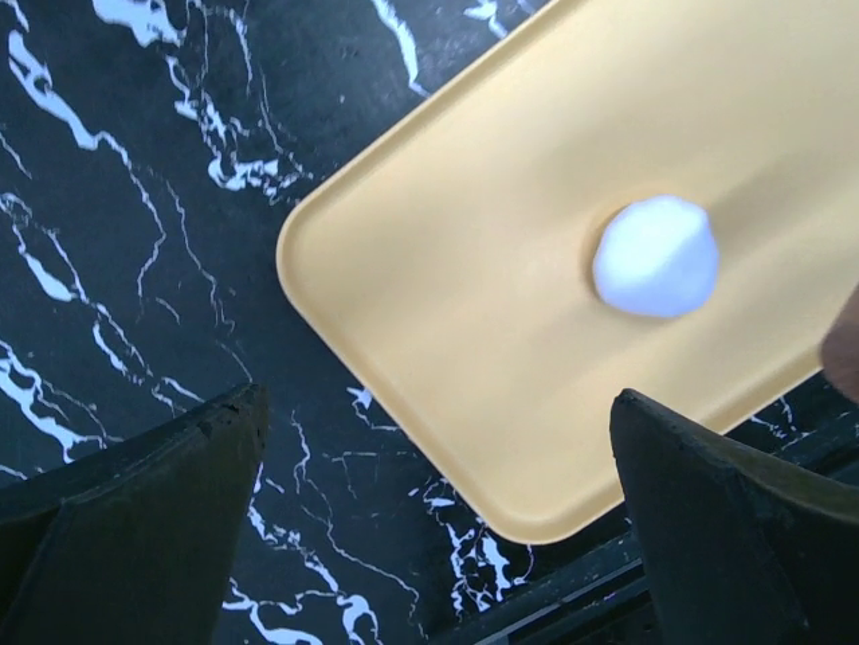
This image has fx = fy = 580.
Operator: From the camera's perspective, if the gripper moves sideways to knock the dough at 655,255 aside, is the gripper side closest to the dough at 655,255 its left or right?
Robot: Right
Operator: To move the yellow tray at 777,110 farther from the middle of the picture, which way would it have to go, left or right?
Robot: Right
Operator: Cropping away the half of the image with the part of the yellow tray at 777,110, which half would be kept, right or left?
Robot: Left
